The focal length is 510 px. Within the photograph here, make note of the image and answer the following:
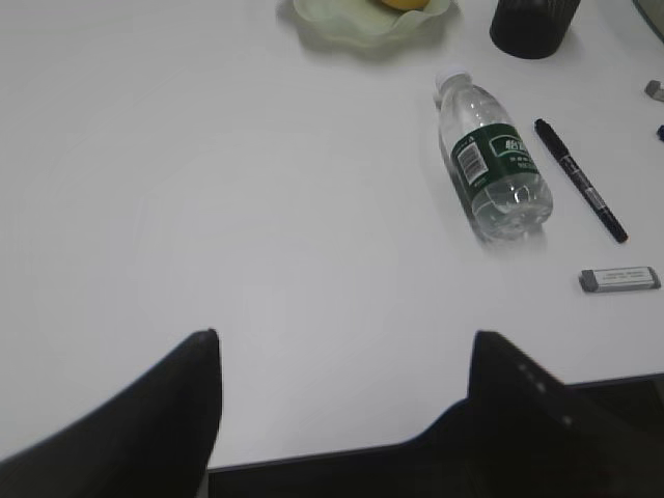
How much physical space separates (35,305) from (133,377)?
0.10 m

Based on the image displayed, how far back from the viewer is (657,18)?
1.908 feet

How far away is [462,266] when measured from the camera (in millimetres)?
412

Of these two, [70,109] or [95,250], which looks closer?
[95,250]

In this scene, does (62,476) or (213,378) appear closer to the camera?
(62,476)

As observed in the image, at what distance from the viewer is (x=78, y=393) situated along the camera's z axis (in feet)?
1.14

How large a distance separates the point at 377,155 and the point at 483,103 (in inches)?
4.03

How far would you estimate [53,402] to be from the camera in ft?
1.12

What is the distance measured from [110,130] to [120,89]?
0.06 meters

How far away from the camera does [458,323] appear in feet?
1.26

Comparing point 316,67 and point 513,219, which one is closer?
point 513,219

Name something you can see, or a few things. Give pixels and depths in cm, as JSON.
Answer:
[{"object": "bottle", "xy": [494, 166], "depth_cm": 40.1}]

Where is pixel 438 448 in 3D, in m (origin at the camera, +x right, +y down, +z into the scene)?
(0.070, 0.143, 0.338)

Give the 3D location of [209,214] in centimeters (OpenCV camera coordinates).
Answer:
(-10.4, -1.4, 43.1)

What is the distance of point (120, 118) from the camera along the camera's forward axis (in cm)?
48.7

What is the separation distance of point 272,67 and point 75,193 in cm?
23.0

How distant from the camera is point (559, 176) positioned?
1.527 feet

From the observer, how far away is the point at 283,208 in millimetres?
437
